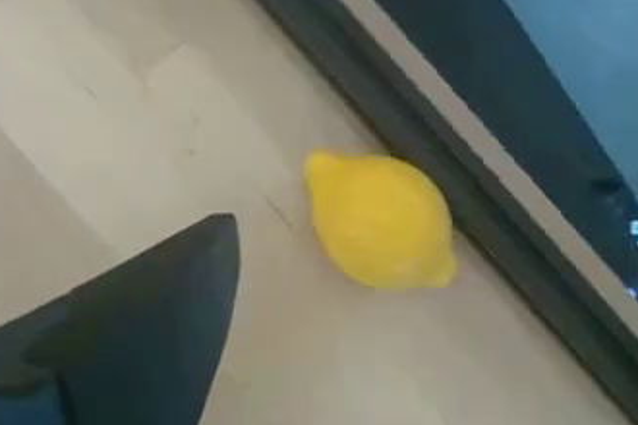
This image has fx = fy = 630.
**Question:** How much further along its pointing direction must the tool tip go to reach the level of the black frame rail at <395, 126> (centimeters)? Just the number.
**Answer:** 11.1

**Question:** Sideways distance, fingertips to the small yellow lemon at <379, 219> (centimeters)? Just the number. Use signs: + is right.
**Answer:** -0.9

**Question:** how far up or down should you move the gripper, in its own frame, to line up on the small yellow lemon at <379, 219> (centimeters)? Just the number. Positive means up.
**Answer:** -3.2

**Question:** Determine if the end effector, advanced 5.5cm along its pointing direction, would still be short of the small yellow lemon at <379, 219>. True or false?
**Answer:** true

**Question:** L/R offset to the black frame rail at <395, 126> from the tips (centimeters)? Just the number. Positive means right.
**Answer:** -0.3

